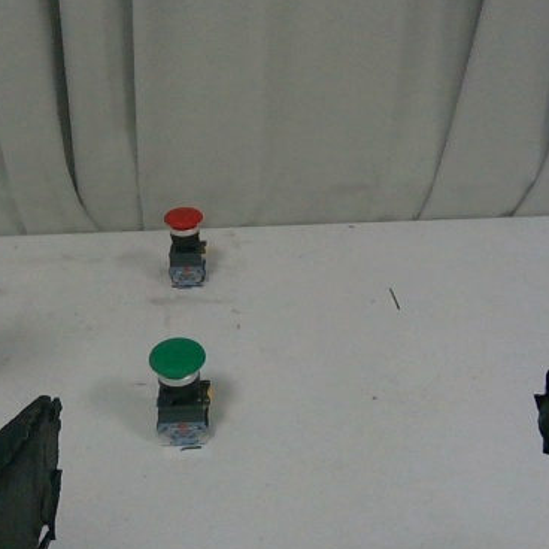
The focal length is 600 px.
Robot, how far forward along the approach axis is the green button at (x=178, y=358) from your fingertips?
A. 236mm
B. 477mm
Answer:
A.
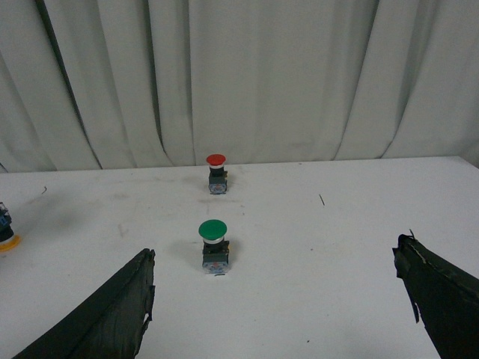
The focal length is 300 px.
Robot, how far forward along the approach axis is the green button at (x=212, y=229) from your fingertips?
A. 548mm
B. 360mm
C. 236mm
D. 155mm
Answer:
C.
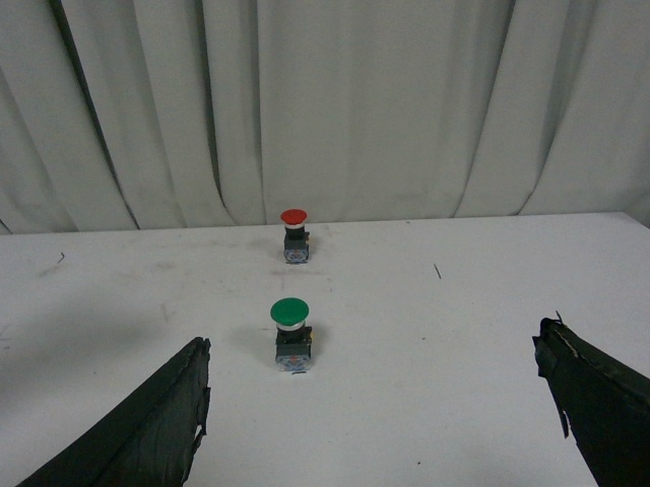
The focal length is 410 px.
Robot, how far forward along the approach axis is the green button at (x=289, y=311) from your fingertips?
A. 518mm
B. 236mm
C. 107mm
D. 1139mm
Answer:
B.
